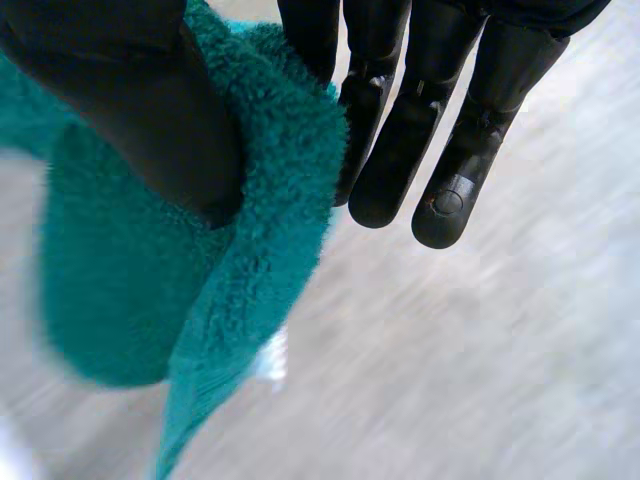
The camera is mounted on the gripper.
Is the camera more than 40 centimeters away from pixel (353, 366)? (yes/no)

yes

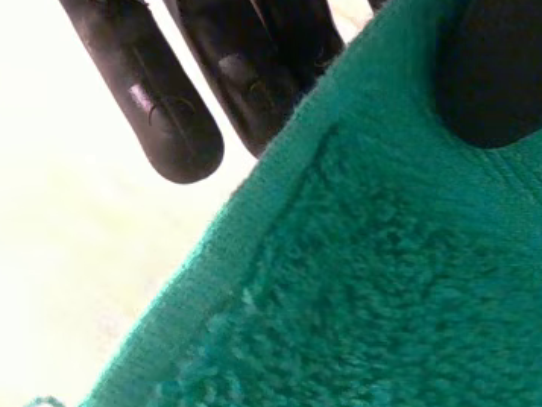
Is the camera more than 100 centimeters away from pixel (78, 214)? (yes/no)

no

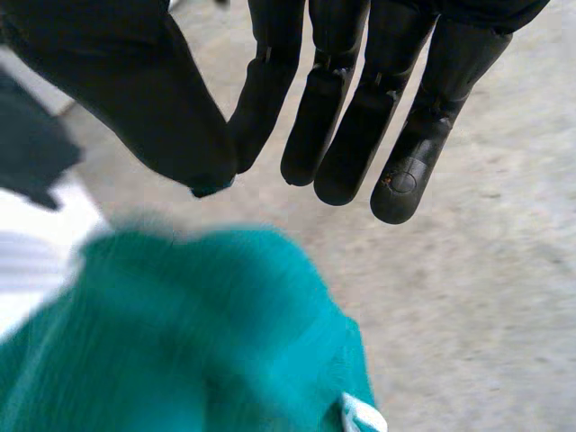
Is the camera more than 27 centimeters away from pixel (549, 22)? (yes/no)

yes

